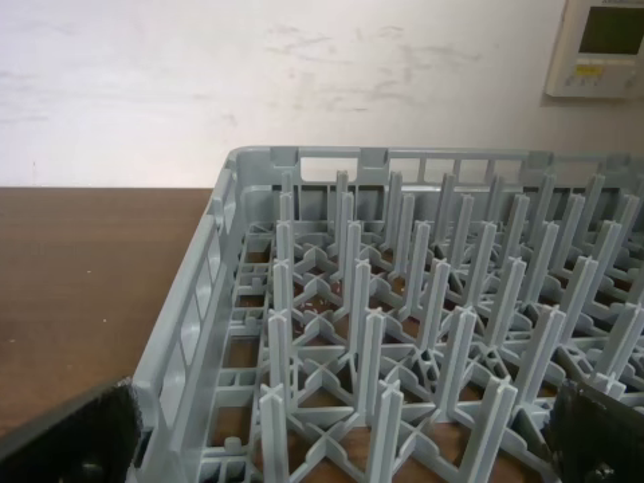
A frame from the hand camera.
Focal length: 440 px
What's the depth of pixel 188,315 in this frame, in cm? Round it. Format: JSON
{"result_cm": 24}
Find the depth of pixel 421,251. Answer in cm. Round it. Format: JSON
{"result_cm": 35}
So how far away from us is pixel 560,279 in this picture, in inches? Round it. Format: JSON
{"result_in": 16}
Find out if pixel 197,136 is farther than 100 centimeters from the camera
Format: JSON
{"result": false}
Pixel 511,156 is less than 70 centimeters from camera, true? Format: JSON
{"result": true}
